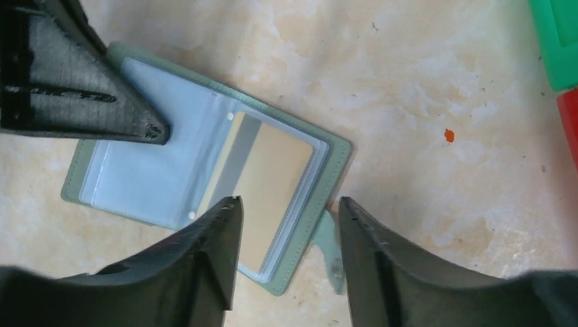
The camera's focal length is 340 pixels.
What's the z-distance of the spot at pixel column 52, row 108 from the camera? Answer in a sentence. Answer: That's 183 millimetres.
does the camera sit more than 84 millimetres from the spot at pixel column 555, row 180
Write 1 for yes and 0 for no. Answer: 1
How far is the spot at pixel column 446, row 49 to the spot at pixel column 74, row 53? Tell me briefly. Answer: Around 196 millimetres.
